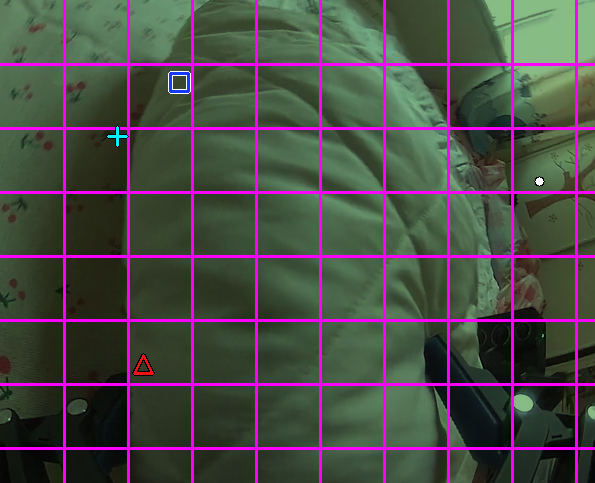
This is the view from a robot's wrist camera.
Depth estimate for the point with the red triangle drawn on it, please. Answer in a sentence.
Measured from the camera, the point with the red triangle drawn on it is 6.7cm away.
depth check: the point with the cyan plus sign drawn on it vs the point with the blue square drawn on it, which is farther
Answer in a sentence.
As for the point with the cyan plus sign drawn on it and the point with the blue square drawn on it, the farther away is the point with the cyan plus sign drawn on it.
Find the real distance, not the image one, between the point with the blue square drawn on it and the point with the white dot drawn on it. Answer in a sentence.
The real-world distance between the point with the blue square drawn on it and the point with the white dot drawn on it is approximately 194.2cm.
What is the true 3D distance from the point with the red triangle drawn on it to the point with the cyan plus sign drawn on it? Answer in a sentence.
The distance of the point with the red triangle drawn on it from the point with the cyan plus sign drawn on it is about 12.8cm.
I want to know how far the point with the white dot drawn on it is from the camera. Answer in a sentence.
The image puts the point with the white dot drawn on it at a depth of 135.4cm.
